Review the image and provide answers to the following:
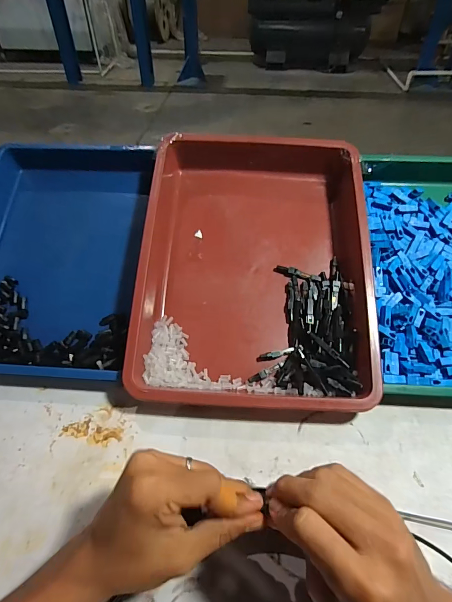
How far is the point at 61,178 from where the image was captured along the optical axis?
52.2 cm

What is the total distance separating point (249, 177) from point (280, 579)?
458 millimetres

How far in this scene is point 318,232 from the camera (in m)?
0.475

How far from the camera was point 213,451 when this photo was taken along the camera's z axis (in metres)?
0.357

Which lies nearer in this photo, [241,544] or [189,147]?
[241,544]

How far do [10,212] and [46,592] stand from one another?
0.450 meters

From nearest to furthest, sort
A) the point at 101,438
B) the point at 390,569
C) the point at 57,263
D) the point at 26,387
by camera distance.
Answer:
the point at 390,569, the point at 101,438, the point at 26,387, the point at 57,263

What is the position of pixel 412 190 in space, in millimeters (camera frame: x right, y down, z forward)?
(258, -152, 489)

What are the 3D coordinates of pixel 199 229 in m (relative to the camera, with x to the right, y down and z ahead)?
(-0.036, -0.097, 0.480)

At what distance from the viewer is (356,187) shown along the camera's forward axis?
448 millimetres

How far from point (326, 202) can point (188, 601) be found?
0.463 m

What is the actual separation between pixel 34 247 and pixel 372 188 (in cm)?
46.9

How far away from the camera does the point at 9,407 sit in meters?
0.383

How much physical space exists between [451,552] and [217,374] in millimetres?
263

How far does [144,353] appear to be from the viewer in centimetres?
39.6

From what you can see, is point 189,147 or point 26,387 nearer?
point 26,387

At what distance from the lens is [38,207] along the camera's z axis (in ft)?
1.645

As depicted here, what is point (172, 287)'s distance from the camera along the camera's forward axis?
1.466ft

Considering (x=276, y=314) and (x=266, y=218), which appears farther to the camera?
(x=266, y=218)

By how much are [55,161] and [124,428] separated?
397 mm

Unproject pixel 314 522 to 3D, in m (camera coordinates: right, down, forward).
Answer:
(0.051, 0.127, 0.202)

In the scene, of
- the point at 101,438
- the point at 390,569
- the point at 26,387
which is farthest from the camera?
the point at 26,387

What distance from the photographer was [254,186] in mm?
501
